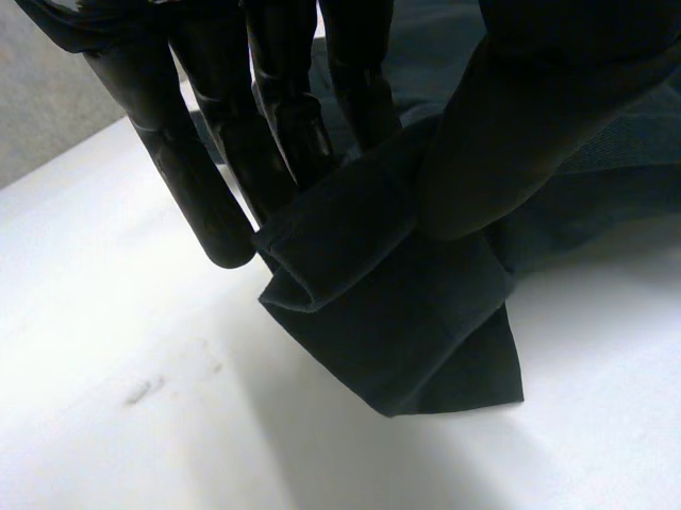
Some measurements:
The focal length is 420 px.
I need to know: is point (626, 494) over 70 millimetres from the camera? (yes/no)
yes
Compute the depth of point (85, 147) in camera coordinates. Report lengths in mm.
about 633 millimetres
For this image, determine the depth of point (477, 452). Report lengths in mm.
about 172 millimetres
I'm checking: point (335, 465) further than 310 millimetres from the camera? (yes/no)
no
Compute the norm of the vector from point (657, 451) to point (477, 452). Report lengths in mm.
about 64 millimetres
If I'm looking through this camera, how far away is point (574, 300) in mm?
about 204 millimetres
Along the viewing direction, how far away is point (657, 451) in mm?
about 154 millimetres
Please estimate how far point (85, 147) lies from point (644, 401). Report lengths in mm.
about 730 millimetres
